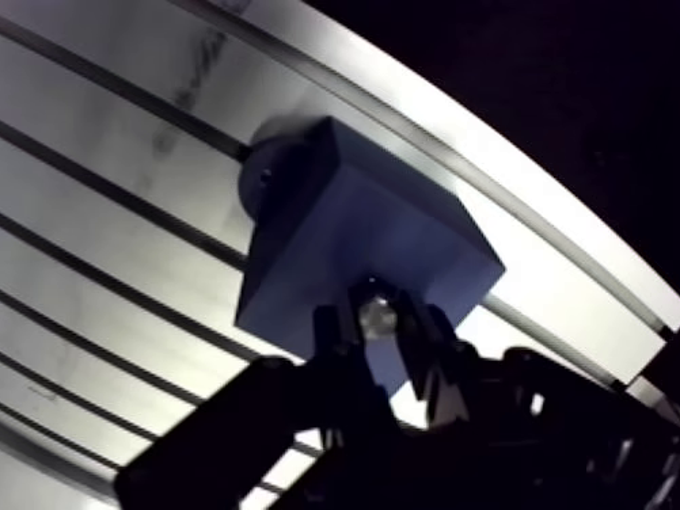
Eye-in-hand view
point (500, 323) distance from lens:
28.6 centimeters
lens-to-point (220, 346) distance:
28.5 centimeters
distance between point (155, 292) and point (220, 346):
4.9 centimeters
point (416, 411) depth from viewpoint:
31.3 centimeters
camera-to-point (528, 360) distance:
13.2 centimeters
